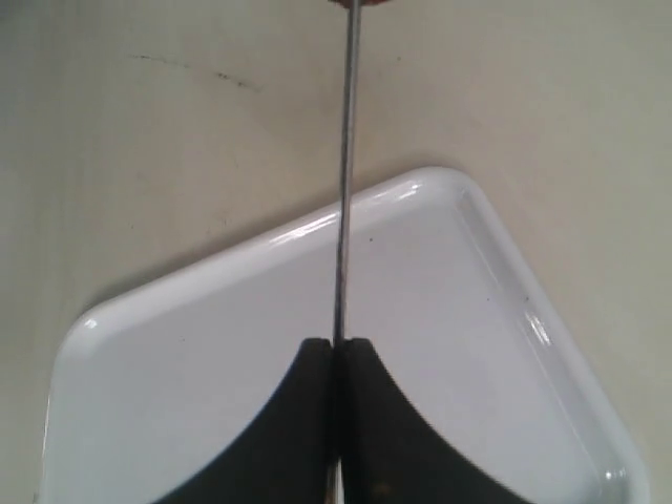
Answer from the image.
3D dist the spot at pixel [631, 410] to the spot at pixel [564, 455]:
3.2 centimeters
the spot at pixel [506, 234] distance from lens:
25.2 centimeters
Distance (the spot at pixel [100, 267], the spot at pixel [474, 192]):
24.7 centimeters
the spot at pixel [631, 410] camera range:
20.2 centimeters
